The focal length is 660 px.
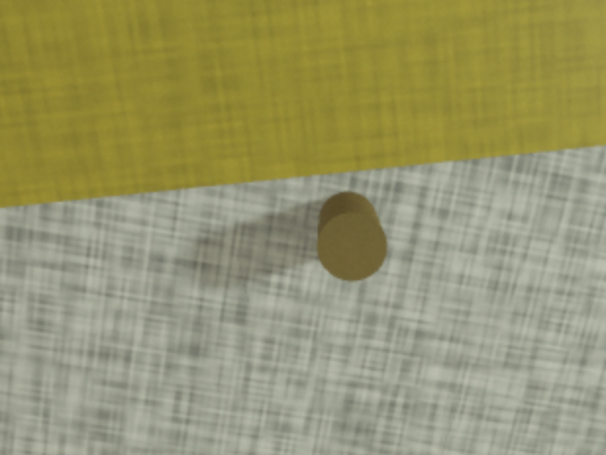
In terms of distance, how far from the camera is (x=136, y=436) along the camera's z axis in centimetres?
34.2

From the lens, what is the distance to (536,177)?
308 mm

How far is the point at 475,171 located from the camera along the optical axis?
308 mm

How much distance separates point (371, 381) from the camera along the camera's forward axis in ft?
1.09

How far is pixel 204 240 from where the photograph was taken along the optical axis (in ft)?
1.05
